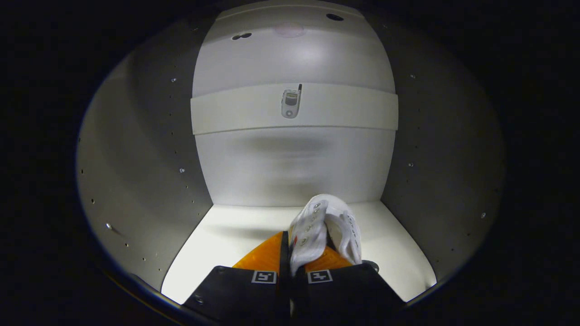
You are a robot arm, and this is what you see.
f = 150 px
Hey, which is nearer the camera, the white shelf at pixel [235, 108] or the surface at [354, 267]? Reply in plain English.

Weighing the white shelf at pixel [235, 108] against the surface at [354, 267] for camera distance, the nearer is the surface at [354, 267].

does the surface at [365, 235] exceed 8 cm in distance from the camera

yes

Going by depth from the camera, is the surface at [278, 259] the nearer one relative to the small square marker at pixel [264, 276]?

no

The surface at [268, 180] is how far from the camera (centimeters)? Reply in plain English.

Seen from the camera, the surface at [268, 180] lies at a depth of 23.5 cm.

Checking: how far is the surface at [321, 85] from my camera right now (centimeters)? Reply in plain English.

The scene depth at the surface at [321, 85] is 17.3 cm.

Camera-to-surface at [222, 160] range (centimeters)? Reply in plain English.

The surface at [222, 160] lies at roughly 21.9 cm from the camera.

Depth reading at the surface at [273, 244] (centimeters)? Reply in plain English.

The camera is separated from the surface at [273, 244] by 10.9 cm.

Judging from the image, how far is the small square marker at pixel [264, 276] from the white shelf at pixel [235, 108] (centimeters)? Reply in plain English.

From the small square marker at pixel [264, 276] to the white shelf at pixel [235, 108] it is 21.9 cm.

